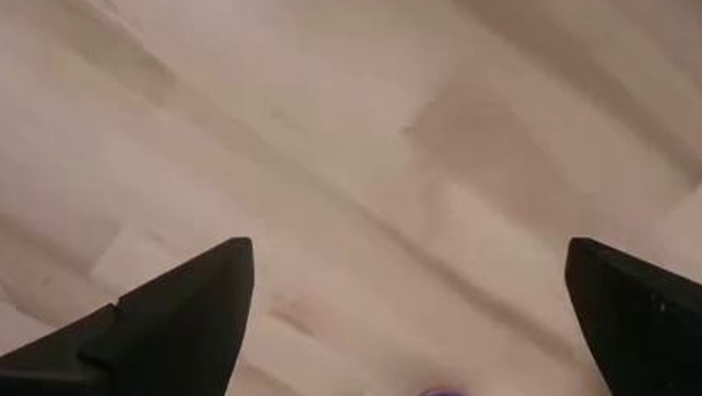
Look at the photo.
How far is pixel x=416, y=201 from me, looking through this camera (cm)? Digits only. 28.7
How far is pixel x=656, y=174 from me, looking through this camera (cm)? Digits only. 27.8
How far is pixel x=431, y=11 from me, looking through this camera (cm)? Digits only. 24.0
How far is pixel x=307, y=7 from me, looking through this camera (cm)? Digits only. 23.9
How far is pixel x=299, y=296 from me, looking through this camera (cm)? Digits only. 31.7
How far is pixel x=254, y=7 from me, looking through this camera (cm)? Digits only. 23.9
